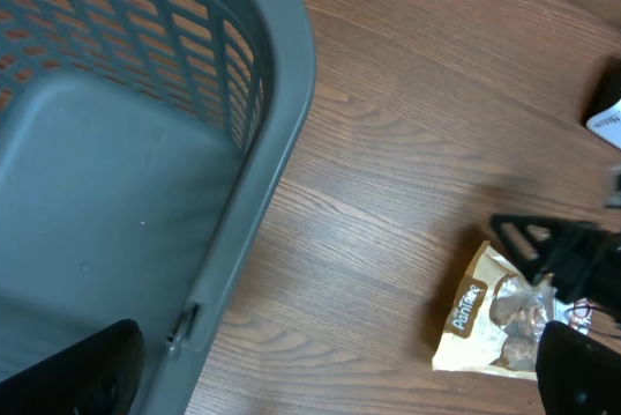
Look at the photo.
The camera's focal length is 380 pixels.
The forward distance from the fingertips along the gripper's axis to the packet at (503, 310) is 0.265 m.
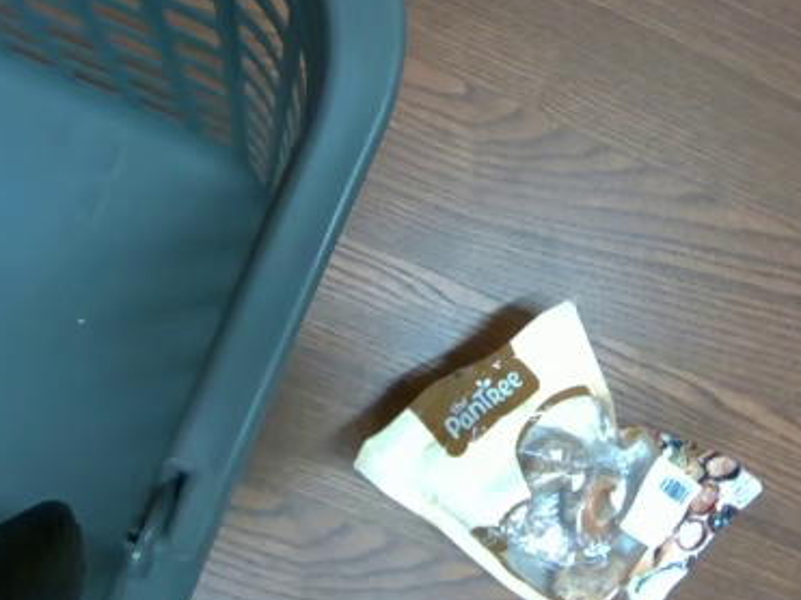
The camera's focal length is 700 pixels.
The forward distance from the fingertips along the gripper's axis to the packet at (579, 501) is 0.249 m.
